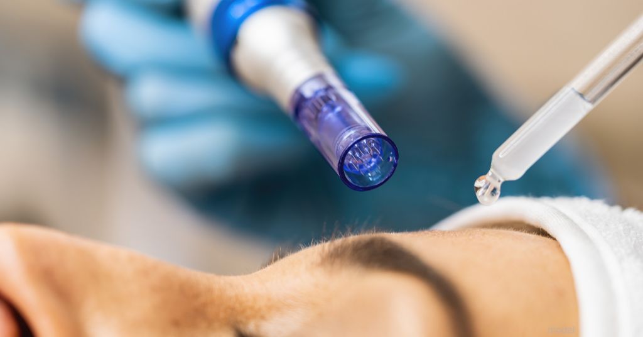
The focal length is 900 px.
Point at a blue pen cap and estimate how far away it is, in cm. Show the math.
Location: (344, 132)
Opposite edges: (304, 83), (383, 182)
Apparent span = √((383 - 304)² + (182 - 83)²) = 127 px
Physical span ≈ 2.6 cm
Depth = focal length × physical span / apparent span = 900 × 2.6 / 127 = 18.4 cm
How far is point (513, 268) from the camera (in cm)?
17.7
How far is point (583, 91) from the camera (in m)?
0.179
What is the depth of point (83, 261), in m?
0.175
